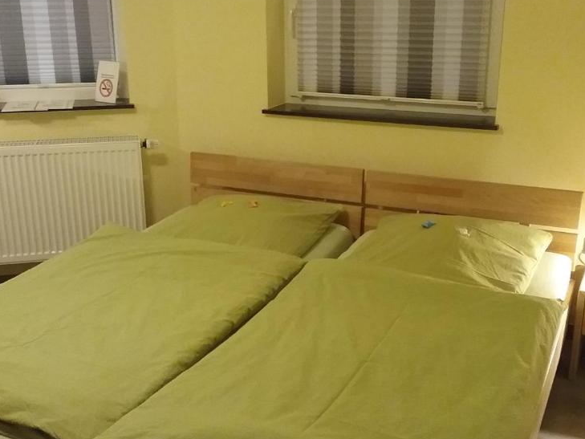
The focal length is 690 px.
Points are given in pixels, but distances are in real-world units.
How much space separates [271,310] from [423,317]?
1.71 feet

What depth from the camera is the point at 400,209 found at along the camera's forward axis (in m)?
3.30

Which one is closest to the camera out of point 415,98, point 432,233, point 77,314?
point 77,314

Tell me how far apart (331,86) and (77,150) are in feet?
4.48

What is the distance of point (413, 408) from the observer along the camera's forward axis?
1.86 metres

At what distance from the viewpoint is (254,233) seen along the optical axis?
3103 millimetres

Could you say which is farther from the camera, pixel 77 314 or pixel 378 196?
pixel 378 196

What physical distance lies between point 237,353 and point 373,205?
56.5 inches

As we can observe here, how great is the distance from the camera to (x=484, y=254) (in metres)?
2.75

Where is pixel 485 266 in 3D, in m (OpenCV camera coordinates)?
(0.76, 0.18, 2.70)

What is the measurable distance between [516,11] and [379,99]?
815 millimetres

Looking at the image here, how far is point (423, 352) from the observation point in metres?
2.13

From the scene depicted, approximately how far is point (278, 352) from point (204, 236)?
1.09 meters

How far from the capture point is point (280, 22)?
3.60m

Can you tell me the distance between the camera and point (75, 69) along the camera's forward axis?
3798 millimetres

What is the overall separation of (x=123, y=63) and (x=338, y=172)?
1.35 metres

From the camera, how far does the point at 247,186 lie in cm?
365

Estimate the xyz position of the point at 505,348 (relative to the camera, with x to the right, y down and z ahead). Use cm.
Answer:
(66, 40, 213)

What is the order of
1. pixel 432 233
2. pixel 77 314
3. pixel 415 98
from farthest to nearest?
pixel 415 98, pixel 432 233, pixel 77 314

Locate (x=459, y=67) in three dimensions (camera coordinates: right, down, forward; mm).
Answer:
(800, -727, 3299)

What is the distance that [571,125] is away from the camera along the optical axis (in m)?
2.95

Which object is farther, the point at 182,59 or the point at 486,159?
the point at 182,59
